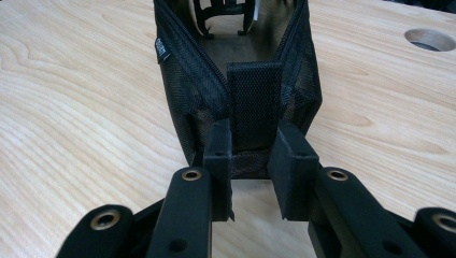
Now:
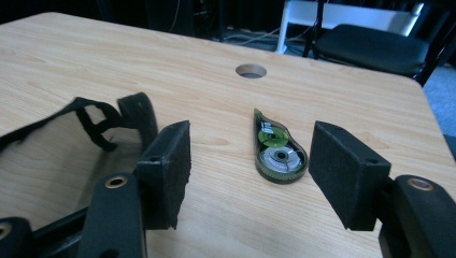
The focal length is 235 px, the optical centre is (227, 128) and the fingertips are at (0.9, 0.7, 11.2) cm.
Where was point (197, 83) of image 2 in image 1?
[356, 51]
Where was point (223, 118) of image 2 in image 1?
[417, 110]
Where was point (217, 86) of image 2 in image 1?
[388, 59]
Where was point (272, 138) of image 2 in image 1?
out of view
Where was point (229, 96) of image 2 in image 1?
[413, 75]
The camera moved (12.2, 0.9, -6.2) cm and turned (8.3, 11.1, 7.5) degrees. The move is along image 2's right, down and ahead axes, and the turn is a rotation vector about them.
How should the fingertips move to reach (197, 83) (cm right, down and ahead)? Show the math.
Match in image 1: (356, 51)
Lens distortion: small
With the camera's turn undone = (356, 51) rotated by (-8.3, -11.1, -7.5) degrees = (291, 80)
Disparity in x = 291 - 197 = 94 px
Pixels from centre = 291 - 227 = 64 px
Depth = (focal length × move right - pixels from centre × move ahead) / disparity = (235 × 12.2 - 64 × (-6.2)) / 94 = (2867 - (-396.8)) / 94 = 3263.8 / 94 = 34.7 cm
Right of the camera = (x - centre x) × depth / focal length = (197 - 227) × 34.7 / 235 = -4.4 cm
Down from the camera = (y - centre y) × depth / focal length = (83 - 128) × 34.7 / 235 = -6.6 cm
Offset = (right, down, depth) - fingertips = (-4.4, -6.6, 34.7) - (0.9, 0.7, 11.2) = (-5.3, -7.3, 23.5) cm
Would closing now pinch that exact spot? no
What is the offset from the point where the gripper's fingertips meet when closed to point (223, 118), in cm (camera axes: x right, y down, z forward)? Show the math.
Match in image 1: (417, 110)
Lens distortion: small
With the camera's turn undone = (417, 110) rotated by (-8.3, -11.1, -7.5) degrees = (349, 125)
Disparity in x = 349 - 223 = 126 px
Pixels from centre = 349 - 227 = 122 px
Depth = (focal length × move right - pixels from centre × move ahead) / disparity = (235 × 12.2 - 122 × (-6.2)) / 126 = (2867 - (-756.4)) / 126 = 3623.4 / 126 = 28.8 cm
Right of the camera = (x - centre x) × depth / focal length = (223 - 227) × 28.8 / 235 = -0.5 cm
Down from the camera = (y - centre y) × depth / focal length = (118 - 128) × 28.8 / 235 = -1.2 cm
Offset = (right, down, depth) - fingertips = (-0.5, -1.2, 28.8) - (0.9, 0.7, 11.2) = (-1.4, -1.9, 17.6) cm
Would closing now pinch that exact spot? no
